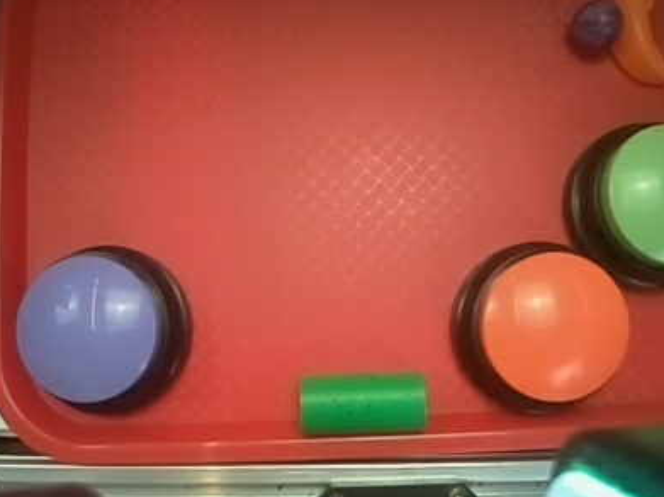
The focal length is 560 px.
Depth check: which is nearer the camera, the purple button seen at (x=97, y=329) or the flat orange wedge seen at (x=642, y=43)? the purple button
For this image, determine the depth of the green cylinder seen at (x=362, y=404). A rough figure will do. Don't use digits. two hundred sixty-two millimetres
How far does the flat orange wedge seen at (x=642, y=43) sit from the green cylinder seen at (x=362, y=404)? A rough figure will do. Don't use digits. two hundred forty-seven millimetres
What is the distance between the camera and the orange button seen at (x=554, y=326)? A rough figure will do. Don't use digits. two hundred fifty-eight millimetres
